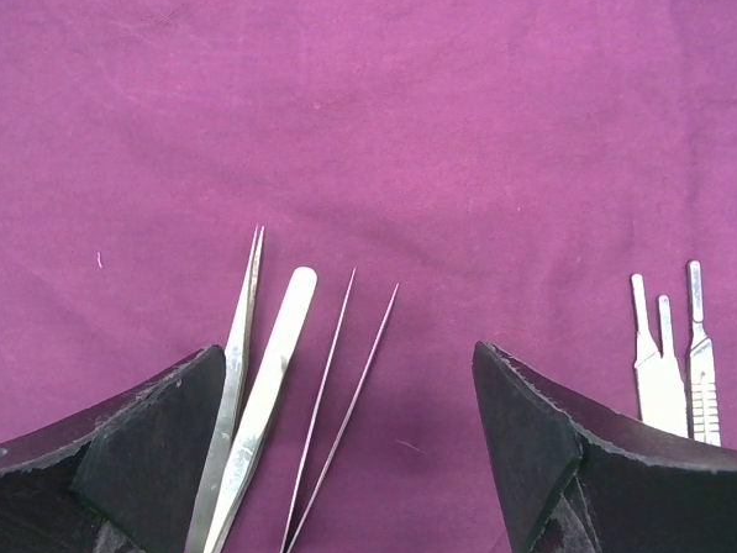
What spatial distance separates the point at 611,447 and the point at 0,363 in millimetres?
218

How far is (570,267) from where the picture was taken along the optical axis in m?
0.18

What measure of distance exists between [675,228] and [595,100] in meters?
0.06

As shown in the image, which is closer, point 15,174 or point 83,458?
point 83,458

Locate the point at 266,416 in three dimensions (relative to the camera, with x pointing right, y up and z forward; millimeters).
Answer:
(-38, -52, 180)

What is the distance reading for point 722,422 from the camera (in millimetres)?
178

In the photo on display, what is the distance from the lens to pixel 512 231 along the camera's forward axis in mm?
182

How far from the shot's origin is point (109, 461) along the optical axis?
0.269 feet

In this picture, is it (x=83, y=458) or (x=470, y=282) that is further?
(x=470, y=282)

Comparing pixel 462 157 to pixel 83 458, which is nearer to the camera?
pixel 83 458

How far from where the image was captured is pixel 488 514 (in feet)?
0.59

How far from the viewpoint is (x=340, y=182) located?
185 millimetres

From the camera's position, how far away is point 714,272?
0.18 m

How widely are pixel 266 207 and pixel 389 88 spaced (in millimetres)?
66

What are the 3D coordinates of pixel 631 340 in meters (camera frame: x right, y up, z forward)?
(0.100, -0.024, 0.180)

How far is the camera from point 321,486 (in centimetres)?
18.4

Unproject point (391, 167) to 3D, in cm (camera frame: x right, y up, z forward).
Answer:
(0.9, 4.2, 18.4)

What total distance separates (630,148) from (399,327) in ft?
0.37

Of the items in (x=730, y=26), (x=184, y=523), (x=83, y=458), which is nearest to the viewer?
(x=83, y=458)

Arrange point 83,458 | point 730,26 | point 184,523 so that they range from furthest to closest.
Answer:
point 730,26, point 184,523, point 83,458

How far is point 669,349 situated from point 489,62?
0.423ft

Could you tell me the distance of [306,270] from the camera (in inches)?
7.26
